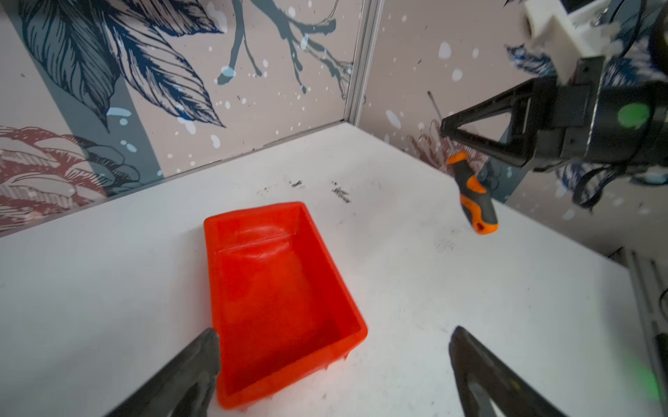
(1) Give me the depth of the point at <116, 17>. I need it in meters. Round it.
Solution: It's 0.32 meters away.
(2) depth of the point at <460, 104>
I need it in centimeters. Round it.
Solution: The depth is 58 centimeters.
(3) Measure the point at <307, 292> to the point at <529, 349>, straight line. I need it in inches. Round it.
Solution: About 11 inches.
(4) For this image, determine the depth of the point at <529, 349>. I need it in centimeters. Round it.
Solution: Roughly 30 centimeters.
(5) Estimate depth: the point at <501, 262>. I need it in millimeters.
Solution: Roughly 405 millimeters from the viewpoint.
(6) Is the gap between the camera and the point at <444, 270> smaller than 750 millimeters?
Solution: Yes.
